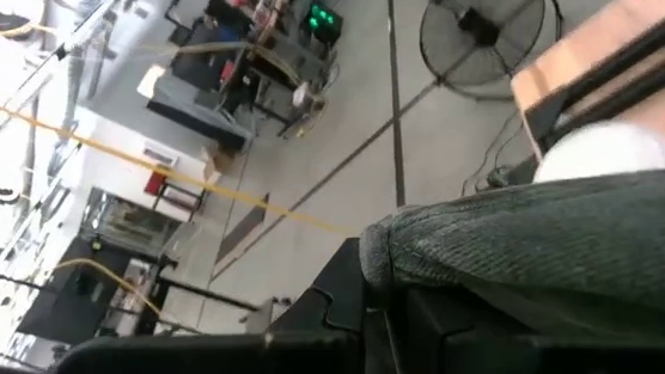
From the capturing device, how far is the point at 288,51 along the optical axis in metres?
4.390

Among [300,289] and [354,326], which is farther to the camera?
[300,289]

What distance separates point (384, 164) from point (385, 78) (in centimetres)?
93.0

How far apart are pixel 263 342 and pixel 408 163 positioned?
7.858 ft

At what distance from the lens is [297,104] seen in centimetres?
426.3

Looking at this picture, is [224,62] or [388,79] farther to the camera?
[224,62]

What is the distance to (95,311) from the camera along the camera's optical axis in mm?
2157

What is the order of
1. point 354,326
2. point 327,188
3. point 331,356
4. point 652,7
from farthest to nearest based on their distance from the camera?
point 327,188
point 652,7
point 354,326
point 331,356

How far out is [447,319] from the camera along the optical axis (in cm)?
6.3

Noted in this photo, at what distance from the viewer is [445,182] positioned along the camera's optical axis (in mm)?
2019

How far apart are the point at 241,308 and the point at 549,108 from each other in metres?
2.773

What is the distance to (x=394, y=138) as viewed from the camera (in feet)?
8.735

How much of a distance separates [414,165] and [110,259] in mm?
1842

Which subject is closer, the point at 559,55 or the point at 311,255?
the point at 559,55

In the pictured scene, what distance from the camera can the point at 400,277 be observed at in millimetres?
80

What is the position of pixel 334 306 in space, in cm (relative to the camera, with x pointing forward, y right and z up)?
(6.7, 0.0, -2.1)

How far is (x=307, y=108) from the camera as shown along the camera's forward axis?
13.934ft

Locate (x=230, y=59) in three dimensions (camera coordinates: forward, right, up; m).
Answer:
(4.119, -1.091, 1.365)

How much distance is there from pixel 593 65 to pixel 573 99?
0.051 metres

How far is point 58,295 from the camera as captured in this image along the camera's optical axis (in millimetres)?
2066

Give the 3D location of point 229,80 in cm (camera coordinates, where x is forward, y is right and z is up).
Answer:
(412.8, -110.5, 113.7)

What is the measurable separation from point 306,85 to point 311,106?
0.264 metres

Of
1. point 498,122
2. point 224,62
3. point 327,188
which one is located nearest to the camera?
point 498,122
